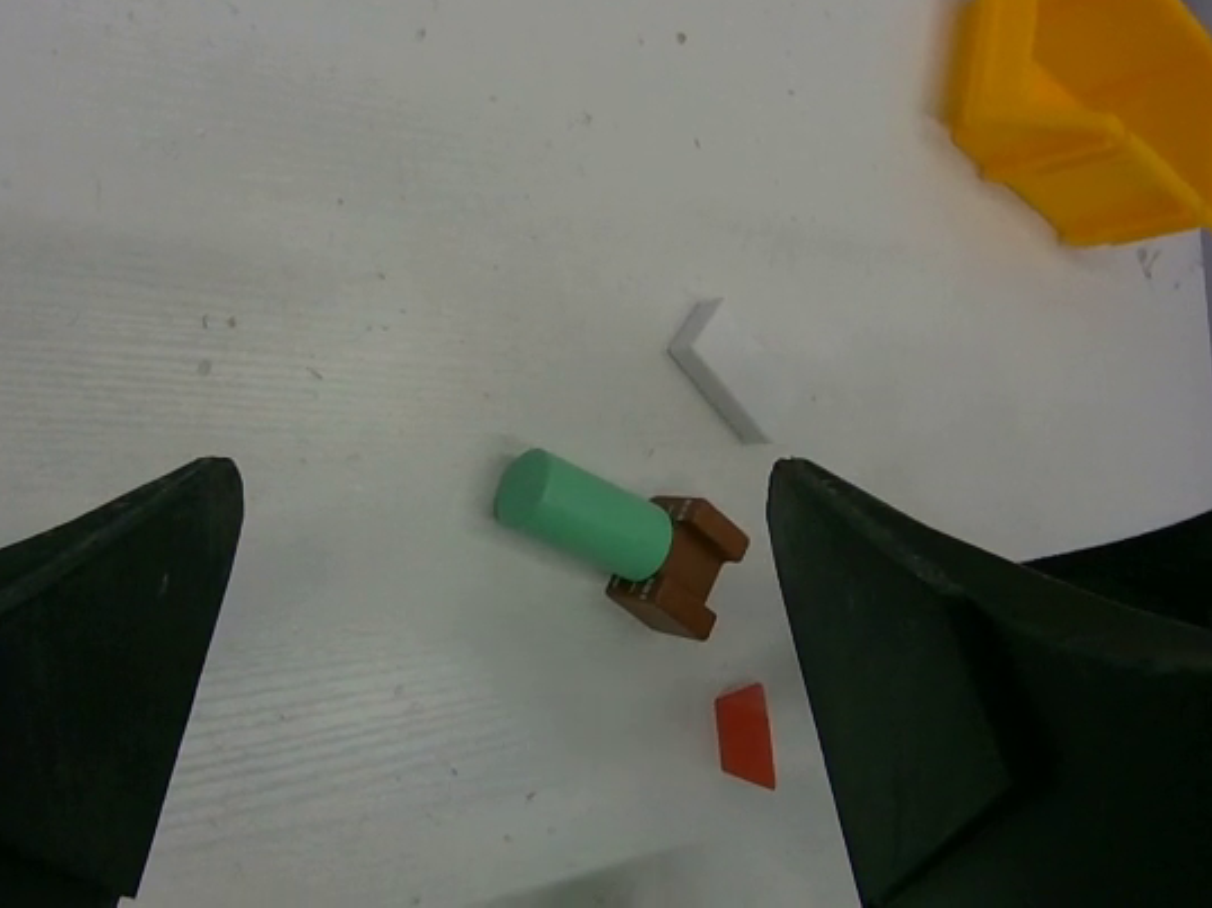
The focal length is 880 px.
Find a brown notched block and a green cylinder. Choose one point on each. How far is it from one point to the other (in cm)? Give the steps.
Brown notched block: pixel (667, 602), depth: about 31.3 cm
Green cylinder: pixel (553, 501), depth: about 29.1 cm
Difference in the image plane: about 5.7 cm
Depth difference = 31.3 - 29.1 = 2.2 cm
Straight-line distance = sqrt(difference in the image plane^2 + depth difference^2) = sqrt(5.7^2 + 2.2^2) = 6.1 cm
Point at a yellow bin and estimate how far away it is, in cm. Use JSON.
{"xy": [1093, 91], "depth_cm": 56.7}
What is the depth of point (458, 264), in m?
0.311
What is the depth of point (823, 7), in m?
0.443
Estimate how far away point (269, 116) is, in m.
0.279
